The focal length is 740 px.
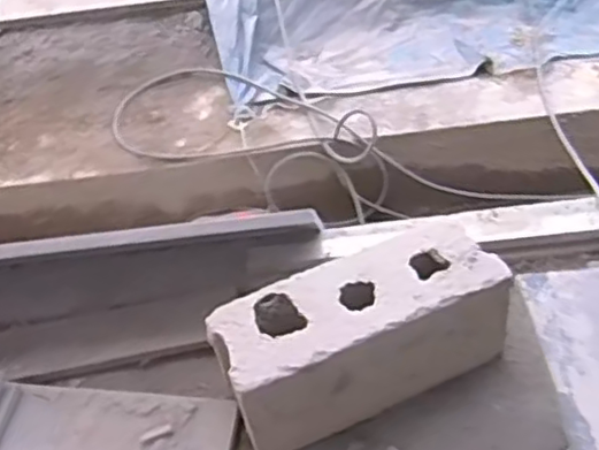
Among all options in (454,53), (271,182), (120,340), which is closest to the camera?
(120,340)

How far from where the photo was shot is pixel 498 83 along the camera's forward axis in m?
1.579

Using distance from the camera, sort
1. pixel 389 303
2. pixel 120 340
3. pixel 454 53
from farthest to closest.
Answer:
pixel 454 53 > pixel 120 340 > pixel 389 303

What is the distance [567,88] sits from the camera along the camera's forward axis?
59.90 inches

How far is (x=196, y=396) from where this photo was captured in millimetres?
1095

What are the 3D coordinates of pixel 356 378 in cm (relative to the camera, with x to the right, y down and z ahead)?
(7.4, 19.6, 93.8)

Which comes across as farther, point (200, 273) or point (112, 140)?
point (112, 140)

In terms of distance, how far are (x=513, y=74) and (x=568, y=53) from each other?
14.0 centimetres

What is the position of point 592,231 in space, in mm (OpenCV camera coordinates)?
(458, 11, 1131)

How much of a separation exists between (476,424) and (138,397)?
47.7cm

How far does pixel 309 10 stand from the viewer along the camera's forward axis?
70.31 inches

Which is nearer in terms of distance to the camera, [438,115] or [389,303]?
[389,303]

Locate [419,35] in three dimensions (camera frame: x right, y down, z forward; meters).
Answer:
(0.281, -0.444, 1.729)

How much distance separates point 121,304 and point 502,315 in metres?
0.606

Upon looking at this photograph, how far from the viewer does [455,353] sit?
1010mm

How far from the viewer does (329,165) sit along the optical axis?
1.514 m

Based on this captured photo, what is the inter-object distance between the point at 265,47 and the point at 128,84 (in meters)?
0.326

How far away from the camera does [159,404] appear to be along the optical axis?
1048mm

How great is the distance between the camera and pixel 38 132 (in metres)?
1.670

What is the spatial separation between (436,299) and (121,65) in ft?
3.635

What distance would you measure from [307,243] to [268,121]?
16.76 inches

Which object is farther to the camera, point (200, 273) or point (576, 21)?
point (576, 21)

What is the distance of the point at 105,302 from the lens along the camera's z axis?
1.212 meters
